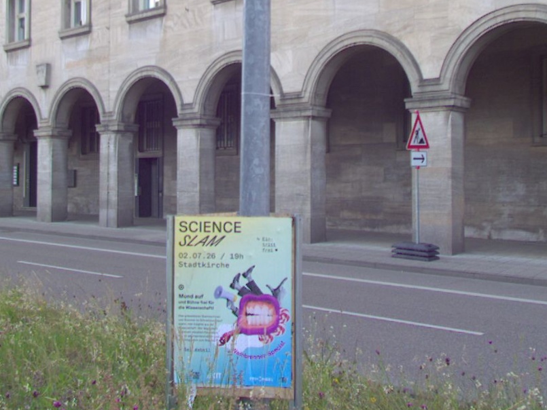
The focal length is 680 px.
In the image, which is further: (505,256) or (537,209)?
(537,209)

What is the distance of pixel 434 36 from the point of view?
14802 mm

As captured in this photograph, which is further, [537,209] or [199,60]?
[199,60]

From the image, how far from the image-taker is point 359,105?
19940 mm

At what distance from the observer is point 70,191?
28.5 m

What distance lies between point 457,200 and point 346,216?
5.74 meters

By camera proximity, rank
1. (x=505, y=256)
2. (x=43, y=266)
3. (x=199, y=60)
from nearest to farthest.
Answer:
(x=43, y=266) < (x=505, y=256) < (x=199, y=60)

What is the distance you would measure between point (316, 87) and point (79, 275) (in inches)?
315

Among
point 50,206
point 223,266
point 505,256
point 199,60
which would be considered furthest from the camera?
point 50,206

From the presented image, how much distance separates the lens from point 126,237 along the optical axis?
19.3 metres

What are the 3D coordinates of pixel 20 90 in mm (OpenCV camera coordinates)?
(-9522, -4161, 24640)

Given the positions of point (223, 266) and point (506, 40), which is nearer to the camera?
point (223, 266)

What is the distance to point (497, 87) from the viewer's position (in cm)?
1754

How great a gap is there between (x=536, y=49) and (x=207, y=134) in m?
8.82

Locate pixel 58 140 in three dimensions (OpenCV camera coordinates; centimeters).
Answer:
(-770, -224, 2367)

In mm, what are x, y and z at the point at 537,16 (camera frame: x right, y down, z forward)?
(5153, -3611, 13552)

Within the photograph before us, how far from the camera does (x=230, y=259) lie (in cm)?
1496

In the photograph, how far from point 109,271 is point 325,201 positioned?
22.6 feet

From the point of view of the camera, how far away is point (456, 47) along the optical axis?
47.5 ft

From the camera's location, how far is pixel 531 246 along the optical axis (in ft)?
54.6

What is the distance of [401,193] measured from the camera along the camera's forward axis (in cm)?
1923

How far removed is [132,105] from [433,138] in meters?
10.5

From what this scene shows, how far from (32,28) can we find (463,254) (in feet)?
57.0
